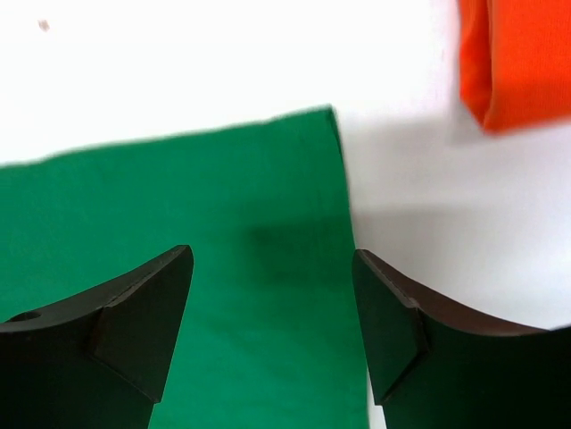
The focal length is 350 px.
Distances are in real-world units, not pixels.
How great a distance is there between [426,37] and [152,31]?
131 millimetres

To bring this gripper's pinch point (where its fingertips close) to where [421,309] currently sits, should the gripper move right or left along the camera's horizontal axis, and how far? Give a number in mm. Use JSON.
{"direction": "right", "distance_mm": 39}

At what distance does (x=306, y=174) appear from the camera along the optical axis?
0.590 ft

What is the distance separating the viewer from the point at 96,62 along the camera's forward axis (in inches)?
7.16

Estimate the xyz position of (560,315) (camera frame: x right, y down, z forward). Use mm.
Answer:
(146, 51, 181)

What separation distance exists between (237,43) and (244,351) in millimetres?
178

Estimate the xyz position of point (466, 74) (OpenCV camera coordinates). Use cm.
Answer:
(7.2, -5.7, 13.6)

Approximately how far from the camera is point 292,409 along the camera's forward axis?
232 millimetres

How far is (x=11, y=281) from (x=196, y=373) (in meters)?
0.145

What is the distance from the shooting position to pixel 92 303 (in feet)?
0.280

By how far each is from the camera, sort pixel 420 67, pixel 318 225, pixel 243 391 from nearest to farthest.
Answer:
pixel 420 67 < pixel 318 225 < pixel 243 391

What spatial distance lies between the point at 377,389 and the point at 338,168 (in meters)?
0.103

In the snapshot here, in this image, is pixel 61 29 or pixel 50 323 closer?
pixel 50 323

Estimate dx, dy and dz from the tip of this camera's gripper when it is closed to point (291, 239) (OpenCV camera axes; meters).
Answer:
(0.010, -0.005, 0.043)

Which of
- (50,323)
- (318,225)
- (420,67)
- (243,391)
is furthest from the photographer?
(243,391)

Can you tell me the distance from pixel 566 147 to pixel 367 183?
9.0 cm

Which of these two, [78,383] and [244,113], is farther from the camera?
[244,113]

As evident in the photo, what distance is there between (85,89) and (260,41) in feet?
0.331

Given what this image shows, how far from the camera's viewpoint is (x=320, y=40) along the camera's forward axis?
0.160 meters

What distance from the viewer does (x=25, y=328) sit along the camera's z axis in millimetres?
63

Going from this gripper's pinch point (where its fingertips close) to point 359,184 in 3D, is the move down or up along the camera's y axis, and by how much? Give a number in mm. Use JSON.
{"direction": "up", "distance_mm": 34}

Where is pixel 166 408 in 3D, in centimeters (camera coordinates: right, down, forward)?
(-8.7, 14.0, 25.2)

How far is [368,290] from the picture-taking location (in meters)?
0.123

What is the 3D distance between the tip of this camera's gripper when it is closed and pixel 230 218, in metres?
0.054

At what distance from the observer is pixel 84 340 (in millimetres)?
72

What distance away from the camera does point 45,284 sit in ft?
0.773

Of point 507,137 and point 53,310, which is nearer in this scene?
point 53,310
